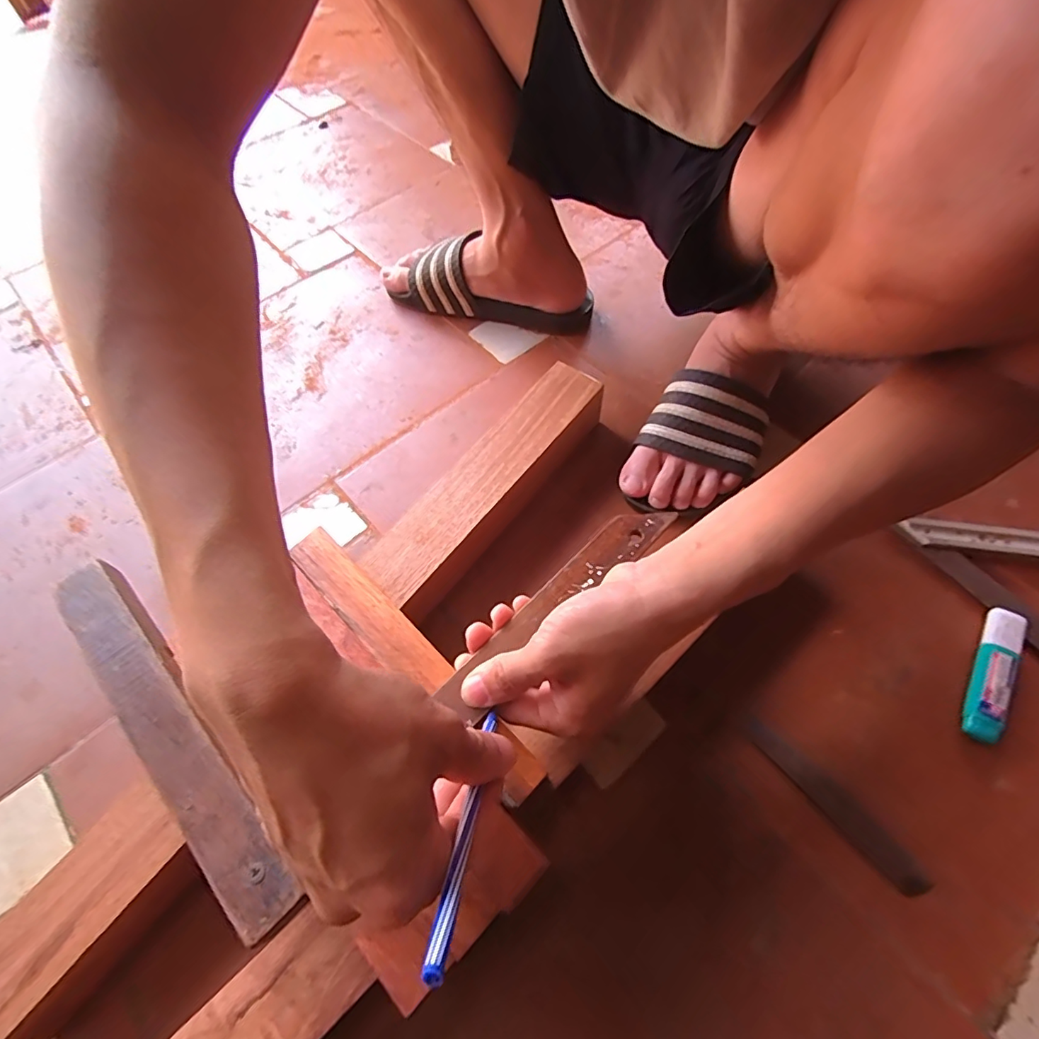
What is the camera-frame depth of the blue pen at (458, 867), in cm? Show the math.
Edges: (490, 711), (429, 989)
Physical span across the view ≈ 12.5 cm
Apparent span = sqrt((490 - 429)^2 + (989 - 711)^2) = 285 px
Focal length ≈ 510 px
Depth = focal length * physical span / apparent span = 510 * 12.5 / 285 = 22.4 cm
